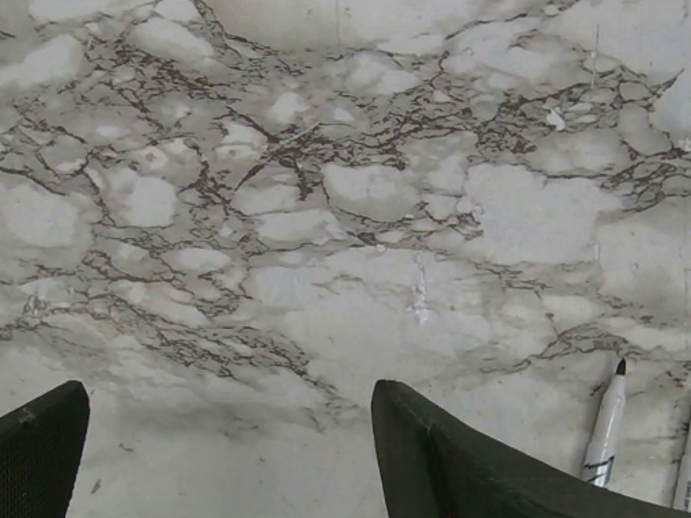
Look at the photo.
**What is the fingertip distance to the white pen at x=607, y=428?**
About 6.7 in from the white pen at x=607, y=428.

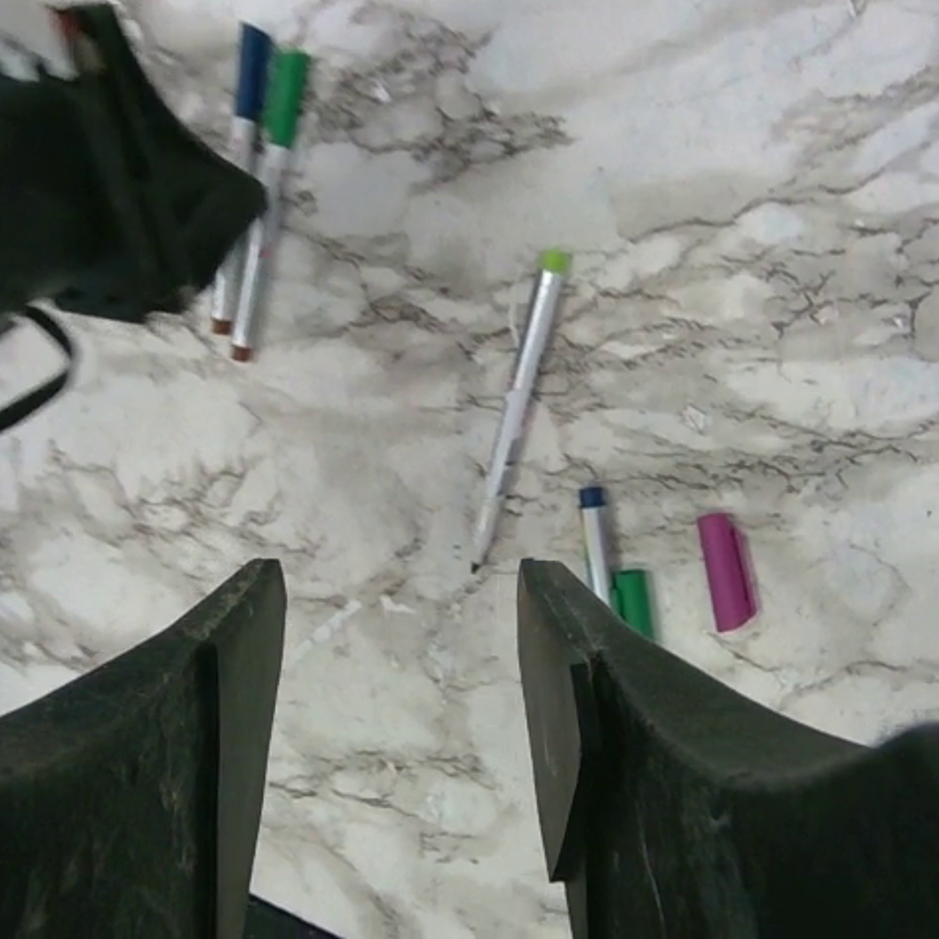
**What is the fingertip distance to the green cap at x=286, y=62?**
About 12.2 in from the green cap at x=286, y=62.

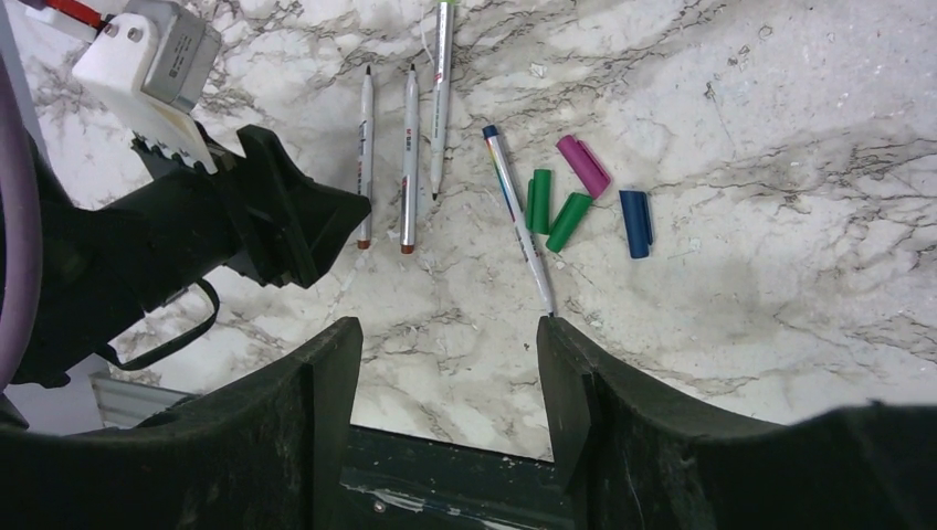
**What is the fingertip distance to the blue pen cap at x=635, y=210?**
About 6.9 in from the blue pen cap at x=635, y=210.

